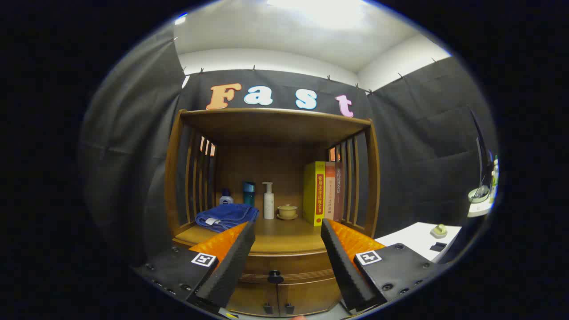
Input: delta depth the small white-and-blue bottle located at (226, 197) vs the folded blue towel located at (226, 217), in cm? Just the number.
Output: 20.2
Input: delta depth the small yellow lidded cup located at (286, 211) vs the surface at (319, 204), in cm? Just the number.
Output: 9.2
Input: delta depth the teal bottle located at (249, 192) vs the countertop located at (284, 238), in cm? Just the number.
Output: 24.1
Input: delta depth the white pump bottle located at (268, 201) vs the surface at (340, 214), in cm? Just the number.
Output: 14.7
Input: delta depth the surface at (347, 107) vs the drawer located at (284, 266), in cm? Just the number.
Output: 127.0
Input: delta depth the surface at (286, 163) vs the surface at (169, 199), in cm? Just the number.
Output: 49.6
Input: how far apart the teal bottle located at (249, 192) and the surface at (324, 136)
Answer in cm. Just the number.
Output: 46.1
